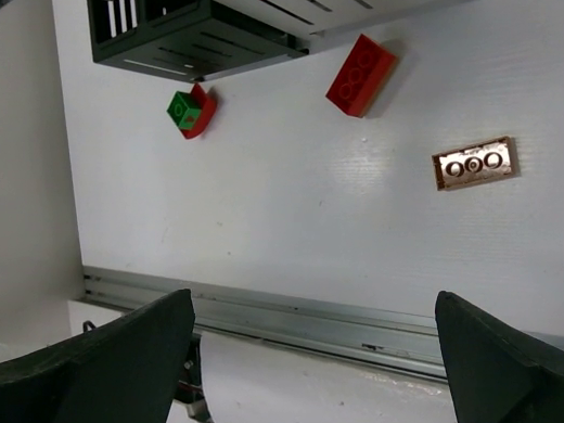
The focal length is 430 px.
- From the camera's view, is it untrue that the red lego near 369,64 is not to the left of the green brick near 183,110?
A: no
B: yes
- A
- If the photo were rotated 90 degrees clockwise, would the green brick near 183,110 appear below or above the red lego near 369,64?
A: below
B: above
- B
